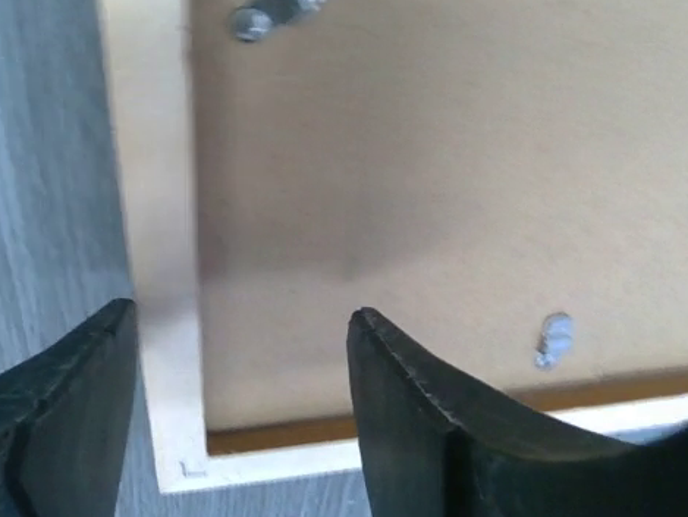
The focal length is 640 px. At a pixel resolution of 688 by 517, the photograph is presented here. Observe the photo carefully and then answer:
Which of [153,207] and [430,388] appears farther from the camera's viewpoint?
[153,207]

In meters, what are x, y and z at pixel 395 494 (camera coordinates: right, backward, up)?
(0.008, -0.105, -0.038)

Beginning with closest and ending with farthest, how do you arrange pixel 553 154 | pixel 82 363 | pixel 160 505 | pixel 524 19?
1. pixel 82 363
2. pixel 524 19
3. pixel 553 154
4. pixel 160 505

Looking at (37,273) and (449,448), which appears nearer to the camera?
(449,448)

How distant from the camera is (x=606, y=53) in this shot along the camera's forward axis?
0.157 m

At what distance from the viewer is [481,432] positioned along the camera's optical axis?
3.11 inches

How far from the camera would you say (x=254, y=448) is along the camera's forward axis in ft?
0.616

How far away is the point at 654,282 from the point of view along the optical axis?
21.3 cm

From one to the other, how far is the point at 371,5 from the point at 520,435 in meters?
0.094

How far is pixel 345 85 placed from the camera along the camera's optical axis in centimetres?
14.3

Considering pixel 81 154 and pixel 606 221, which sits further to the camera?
pixel 606 221

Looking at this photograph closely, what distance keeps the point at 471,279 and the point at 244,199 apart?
0.074 meters

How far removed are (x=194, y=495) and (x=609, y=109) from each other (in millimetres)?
177

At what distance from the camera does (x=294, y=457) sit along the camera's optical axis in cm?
19.2

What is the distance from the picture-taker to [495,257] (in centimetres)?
18.7

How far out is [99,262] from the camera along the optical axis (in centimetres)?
15.2

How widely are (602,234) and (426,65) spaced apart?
8.2 cm

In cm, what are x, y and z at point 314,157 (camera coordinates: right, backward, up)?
(-0.7, -15.2, 2.4)

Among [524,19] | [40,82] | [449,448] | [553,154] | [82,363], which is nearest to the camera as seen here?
[449,448]

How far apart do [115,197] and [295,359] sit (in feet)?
0.248

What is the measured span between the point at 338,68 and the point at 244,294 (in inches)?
2.56

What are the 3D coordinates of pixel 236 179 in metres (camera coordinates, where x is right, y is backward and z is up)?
(-0.026, -0.149, 0.019)

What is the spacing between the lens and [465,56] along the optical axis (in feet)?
0.483
